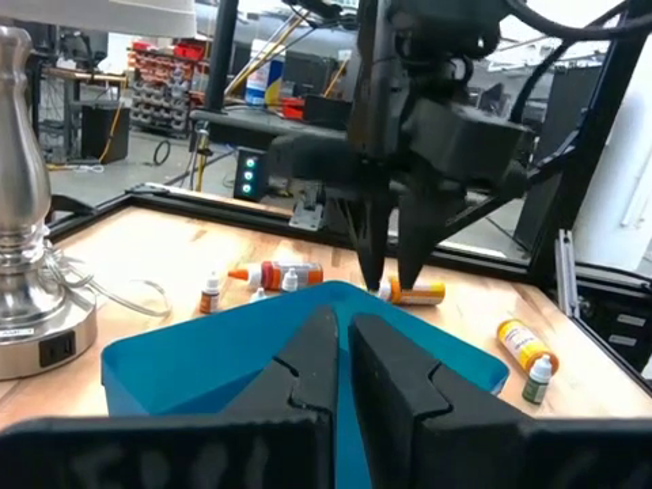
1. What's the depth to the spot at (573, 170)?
Approximately 80.5 cm.
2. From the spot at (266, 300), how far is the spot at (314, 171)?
I get 14.6 cm.
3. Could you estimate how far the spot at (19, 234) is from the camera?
It's roughly 35.7 cm from the lens.
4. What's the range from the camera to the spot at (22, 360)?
That's 35.5 cm.
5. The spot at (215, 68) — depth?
110.5 cm.
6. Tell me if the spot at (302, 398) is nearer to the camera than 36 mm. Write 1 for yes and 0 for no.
0
